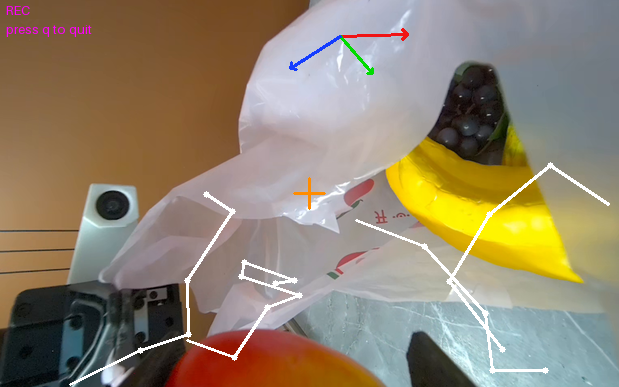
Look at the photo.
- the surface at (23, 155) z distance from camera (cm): 44.1
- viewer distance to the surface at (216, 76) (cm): 57.1
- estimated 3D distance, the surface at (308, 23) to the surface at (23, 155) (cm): 55.6
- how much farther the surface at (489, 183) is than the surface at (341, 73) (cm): 6.1
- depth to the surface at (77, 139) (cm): 47.3
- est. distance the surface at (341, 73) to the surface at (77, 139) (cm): 54.0
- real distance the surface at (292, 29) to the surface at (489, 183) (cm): 17.5
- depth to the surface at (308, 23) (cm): 15.6
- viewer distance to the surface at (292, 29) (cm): 17.2
